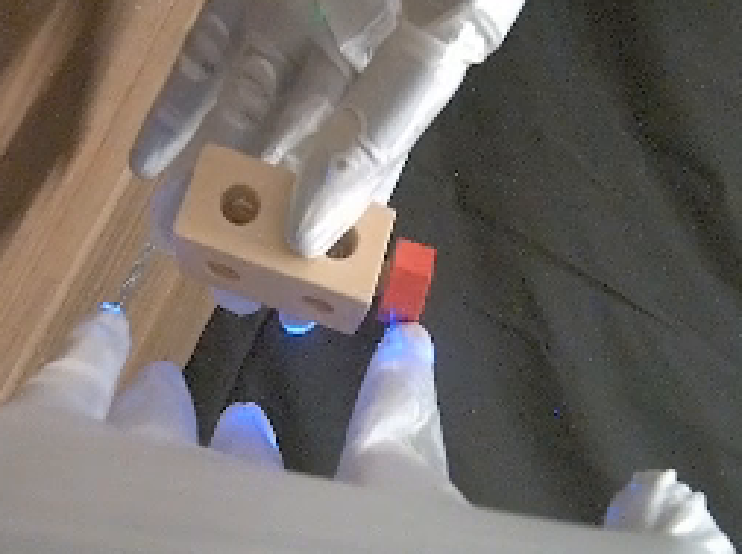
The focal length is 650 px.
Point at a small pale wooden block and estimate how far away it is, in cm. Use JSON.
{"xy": [262, 230], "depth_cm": 19.2}
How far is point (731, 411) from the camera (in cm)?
71.6
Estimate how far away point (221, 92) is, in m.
0.242
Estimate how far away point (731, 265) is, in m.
0.739
